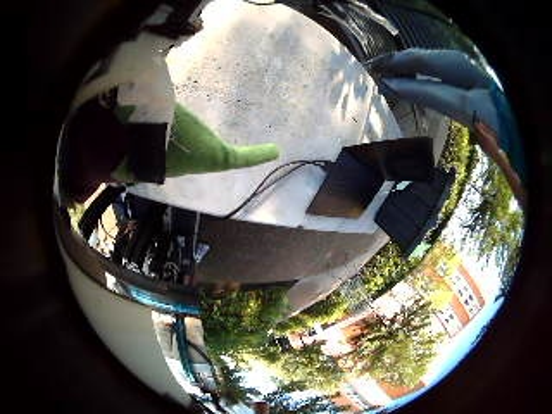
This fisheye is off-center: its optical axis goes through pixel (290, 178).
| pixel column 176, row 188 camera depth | 256 millimetres |
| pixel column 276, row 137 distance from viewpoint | 283 millimetres |
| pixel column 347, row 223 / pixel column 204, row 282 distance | 1782 millimetres |
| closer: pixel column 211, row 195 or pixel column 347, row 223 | Pixel column 211, row 195 |
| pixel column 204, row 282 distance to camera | 1231 millimetres |
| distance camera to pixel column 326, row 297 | 3915 millimetres |
